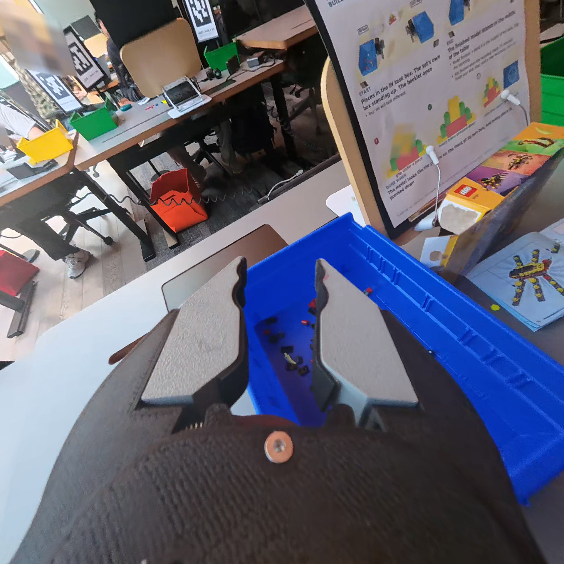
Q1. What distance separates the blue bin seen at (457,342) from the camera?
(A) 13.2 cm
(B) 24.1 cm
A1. (B)

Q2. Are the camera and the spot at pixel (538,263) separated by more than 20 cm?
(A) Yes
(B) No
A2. (A)

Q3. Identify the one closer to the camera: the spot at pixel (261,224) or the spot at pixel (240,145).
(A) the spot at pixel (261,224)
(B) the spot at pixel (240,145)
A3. (A)

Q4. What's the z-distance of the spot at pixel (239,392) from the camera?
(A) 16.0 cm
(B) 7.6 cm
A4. (B)

